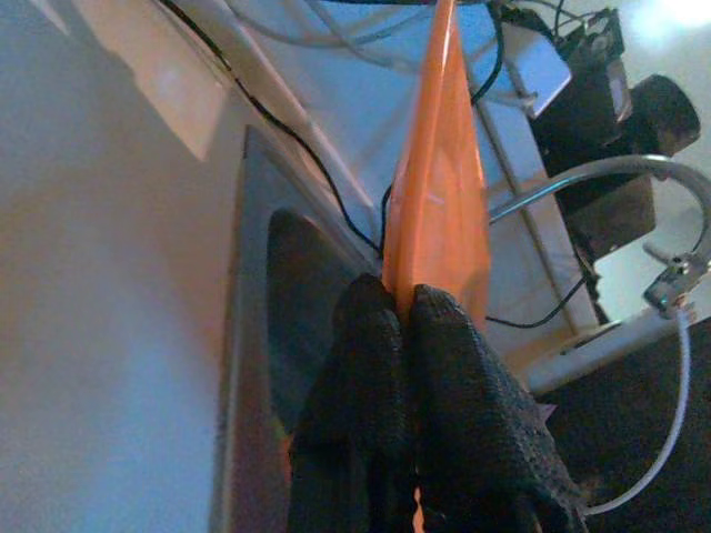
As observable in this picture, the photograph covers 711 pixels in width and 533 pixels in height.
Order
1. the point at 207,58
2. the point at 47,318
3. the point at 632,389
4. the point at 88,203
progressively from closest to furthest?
the point at 47,318 < the point at 88,203 < the point at 207,58 < the point at 632,389

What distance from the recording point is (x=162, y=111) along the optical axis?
0.272 metres

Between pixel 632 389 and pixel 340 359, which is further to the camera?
pixel 632 389

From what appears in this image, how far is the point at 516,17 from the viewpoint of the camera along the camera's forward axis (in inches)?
16.02

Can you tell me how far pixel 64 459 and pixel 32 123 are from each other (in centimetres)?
12.7

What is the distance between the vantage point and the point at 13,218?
0.139 m

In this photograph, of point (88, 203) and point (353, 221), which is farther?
point (353, 221)

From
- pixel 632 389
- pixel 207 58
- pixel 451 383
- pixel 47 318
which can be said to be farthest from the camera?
pixel 632 389

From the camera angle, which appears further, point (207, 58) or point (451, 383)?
point (207, 58)

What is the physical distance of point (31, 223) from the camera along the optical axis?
0.144 metres

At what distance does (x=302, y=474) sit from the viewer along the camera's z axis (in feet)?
0.206

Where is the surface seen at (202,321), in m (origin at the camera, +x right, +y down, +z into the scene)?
(-0.067, 0.022, 0.193)

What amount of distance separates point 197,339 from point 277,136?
33.1cm

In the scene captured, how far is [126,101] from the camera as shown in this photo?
23.9 centimetres

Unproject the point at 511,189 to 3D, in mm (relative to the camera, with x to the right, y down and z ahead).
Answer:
(171, -91, 500)

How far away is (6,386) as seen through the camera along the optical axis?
111mm

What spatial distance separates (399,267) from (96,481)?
0.100 meters

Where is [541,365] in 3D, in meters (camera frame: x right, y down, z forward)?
(0.244, 0.127, 0.597)

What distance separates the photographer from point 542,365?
0.595 metres

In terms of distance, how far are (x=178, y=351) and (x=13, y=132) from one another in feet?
0.320

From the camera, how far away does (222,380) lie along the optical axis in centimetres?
18.2

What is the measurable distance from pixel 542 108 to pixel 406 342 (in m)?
0.436

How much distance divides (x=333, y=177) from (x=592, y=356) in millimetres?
401
